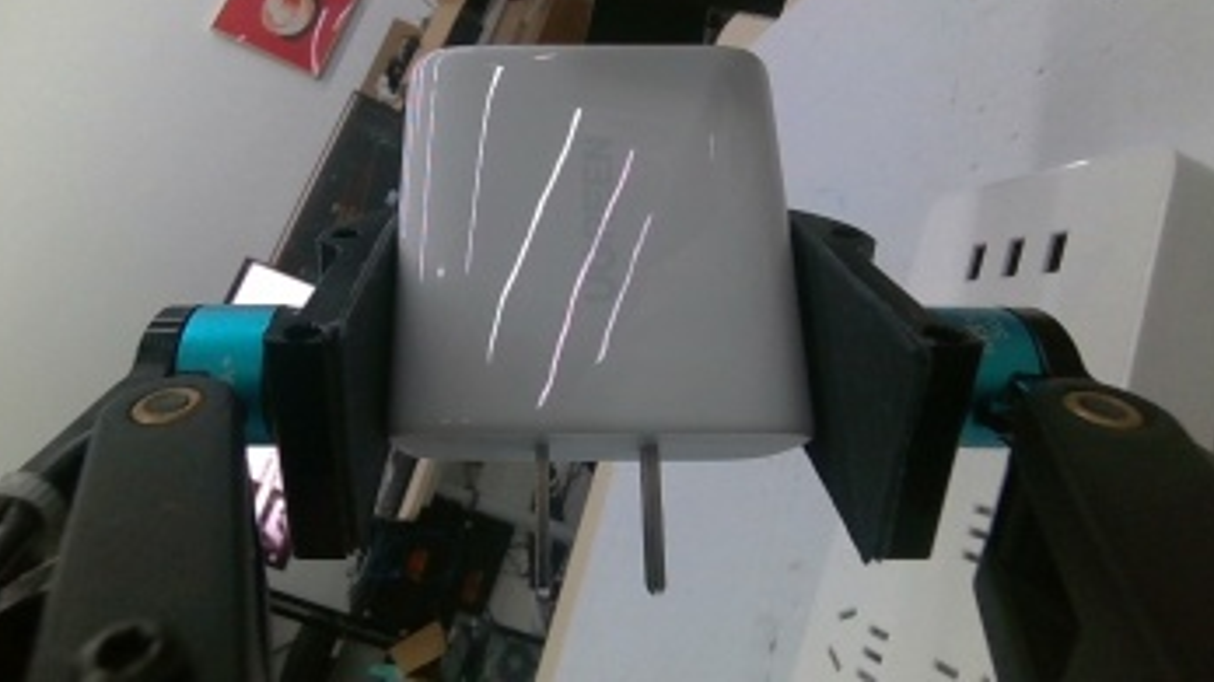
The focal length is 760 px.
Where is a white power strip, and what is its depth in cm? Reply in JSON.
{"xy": [1107, 243], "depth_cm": 20.1}
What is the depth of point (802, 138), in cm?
45.6
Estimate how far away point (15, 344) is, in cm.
294.5
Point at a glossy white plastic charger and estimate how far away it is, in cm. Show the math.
Position in the image: (600, 313)
Endpoints: (401, 255), (789, 250)
Apparent size = √((789 − 401)² + (255 − 250)²) = 388 px
Physical size ≈ 4.2 cm
Distance = focal length × physical size / apparent size = 760 × 4.2 / 388 = 8.2 cm
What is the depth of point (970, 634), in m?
0.192
